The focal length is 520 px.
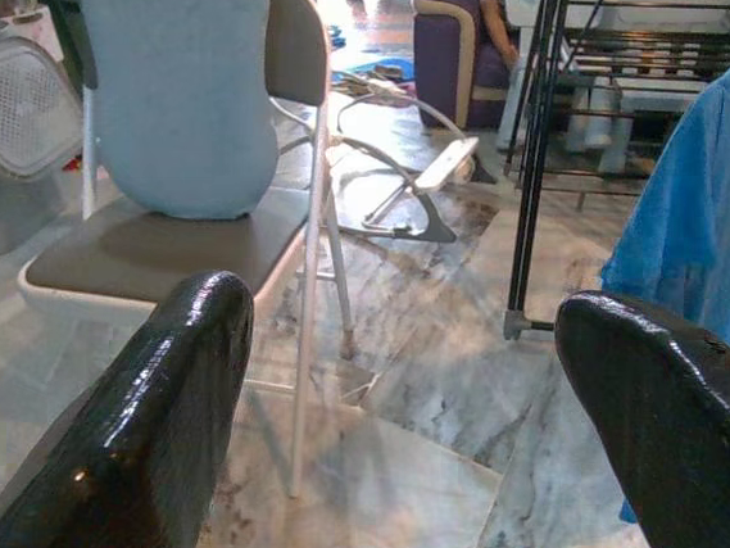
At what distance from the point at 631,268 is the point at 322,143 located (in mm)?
501

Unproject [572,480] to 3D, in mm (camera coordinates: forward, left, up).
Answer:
(886, -362, -360)

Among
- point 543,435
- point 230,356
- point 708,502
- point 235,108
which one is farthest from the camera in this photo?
point 543,435

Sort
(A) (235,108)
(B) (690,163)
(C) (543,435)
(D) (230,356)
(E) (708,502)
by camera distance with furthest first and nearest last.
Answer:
(C) (543,435) → (A) (235,108) → (B) (690,163) → (D) (230,356) → (E) (708,502)

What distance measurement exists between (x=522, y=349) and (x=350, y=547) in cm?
54.8

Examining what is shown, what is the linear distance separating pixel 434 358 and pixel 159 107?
706 millimetres

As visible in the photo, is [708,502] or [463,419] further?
[463,419]

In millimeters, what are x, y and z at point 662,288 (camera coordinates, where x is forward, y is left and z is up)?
(443, -260, -12)

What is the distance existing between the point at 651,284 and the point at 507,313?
690 mm

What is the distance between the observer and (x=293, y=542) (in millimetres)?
822

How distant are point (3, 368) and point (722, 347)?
1342 millimetres

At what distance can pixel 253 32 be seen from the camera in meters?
0.732

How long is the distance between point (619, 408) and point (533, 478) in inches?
35.92

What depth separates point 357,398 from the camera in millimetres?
1030

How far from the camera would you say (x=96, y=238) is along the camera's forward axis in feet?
2.629

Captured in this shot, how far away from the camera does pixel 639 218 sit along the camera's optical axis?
0.413 metres

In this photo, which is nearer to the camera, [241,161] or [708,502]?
[708,502]

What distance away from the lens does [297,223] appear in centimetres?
82.6

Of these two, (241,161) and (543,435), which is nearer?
(241,161)

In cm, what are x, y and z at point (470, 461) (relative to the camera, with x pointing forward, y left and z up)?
(91.8, -18.8, -33.5)

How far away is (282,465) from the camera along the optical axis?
0.922 meters

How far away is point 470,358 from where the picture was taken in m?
1.105

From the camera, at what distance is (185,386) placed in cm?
6.8
